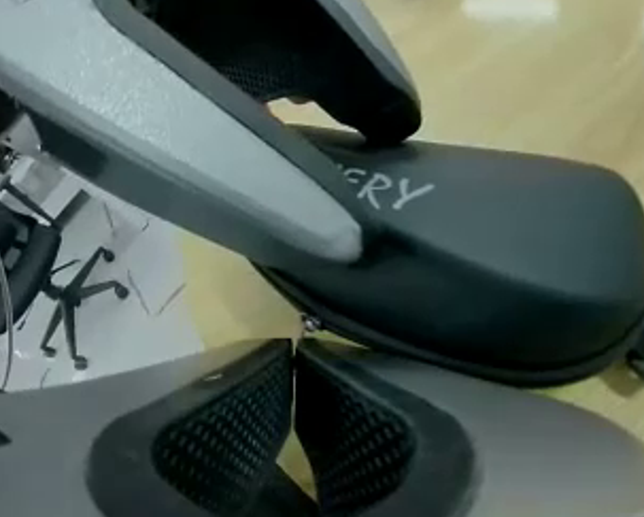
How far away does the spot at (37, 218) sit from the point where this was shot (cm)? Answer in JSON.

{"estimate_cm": 145}

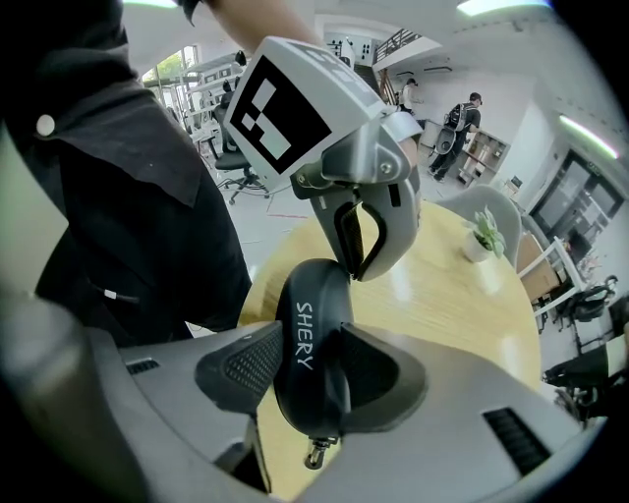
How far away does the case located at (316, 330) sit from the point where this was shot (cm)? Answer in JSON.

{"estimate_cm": 11}

